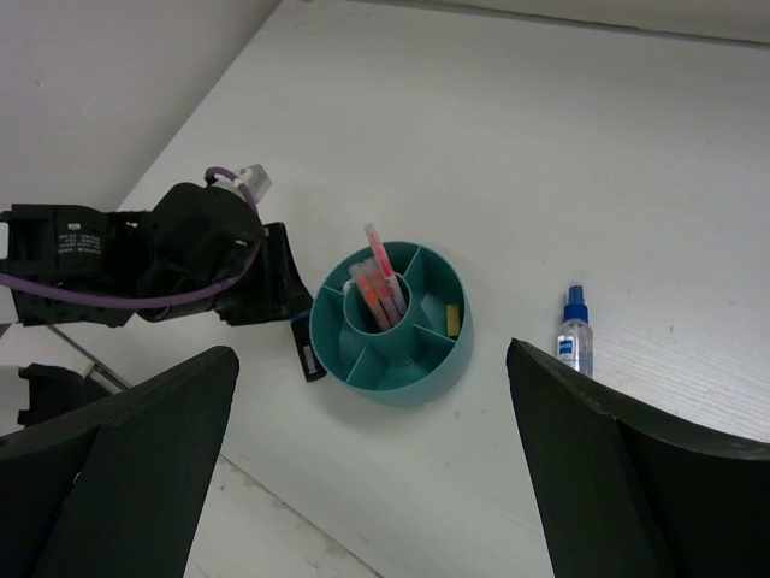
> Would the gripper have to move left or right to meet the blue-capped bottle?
right
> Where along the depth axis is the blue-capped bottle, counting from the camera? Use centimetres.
44
